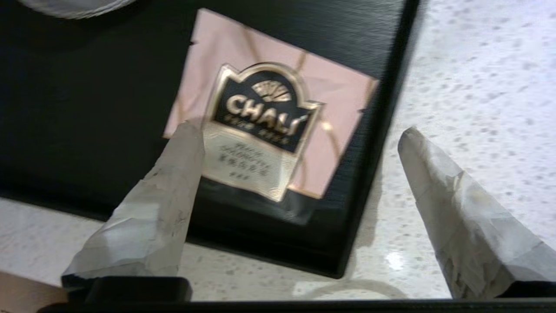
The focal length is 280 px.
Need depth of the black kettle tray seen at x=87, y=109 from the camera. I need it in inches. Depth: 6.0 inches.
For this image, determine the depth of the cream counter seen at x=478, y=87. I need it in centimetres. 13.6 centimetres, roughly.
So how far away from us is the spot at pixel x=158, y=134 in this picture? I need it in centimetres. Close to 15.3 centimetres.
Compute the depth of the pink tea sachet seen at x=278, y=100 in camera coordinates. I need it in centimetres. About 13.6 centimetres from the camera.
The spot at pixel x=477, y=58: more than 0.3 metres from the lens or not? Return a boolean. False
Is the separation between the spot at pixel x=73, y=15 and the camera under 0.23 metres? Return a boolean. True
